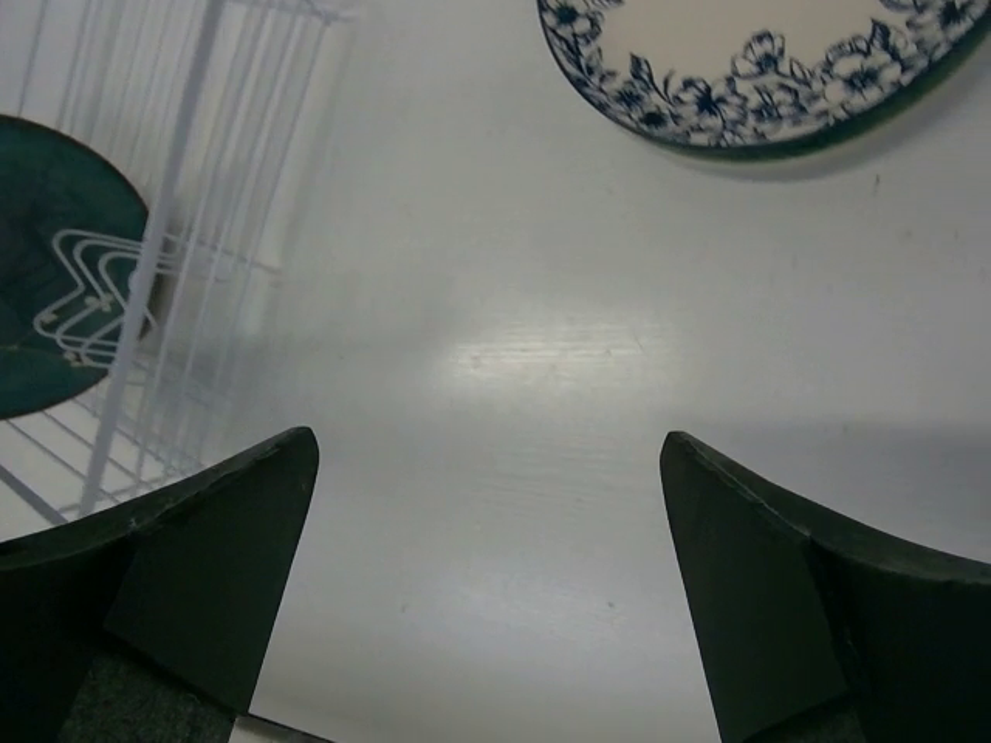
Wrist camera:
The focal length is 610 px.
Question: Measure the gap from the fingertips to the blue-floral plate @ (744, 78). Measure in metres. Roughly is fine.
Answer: 0.26

